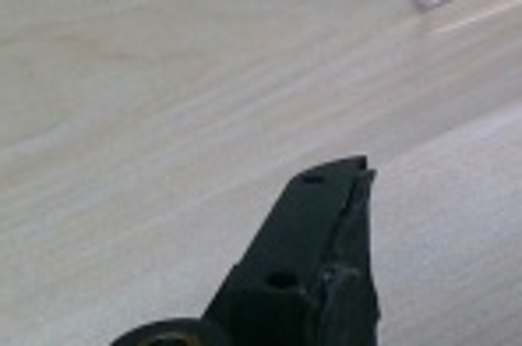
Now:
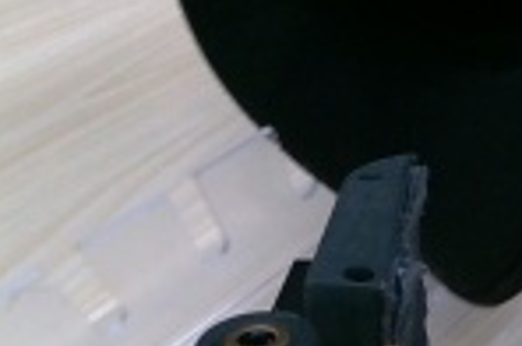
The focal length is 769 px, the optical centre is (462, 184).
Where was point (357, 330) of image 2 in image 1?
on the gripper
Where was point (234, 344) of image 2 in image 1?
on the gripper
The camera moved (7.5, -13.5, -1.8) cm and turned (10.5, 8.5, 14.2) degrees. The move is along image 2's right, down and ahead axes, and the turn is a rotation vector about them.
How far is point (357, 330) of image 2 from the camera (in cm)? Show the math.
Same point in image 1: it moves with the camera, so can't triangulate
Estimated depth ≈ 7.6 cm
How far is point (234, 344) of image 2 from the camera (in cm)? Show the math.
Same point in image 1: it moves with the camera, so can't triangulate
Estimated depth ≈ 7.2 cm
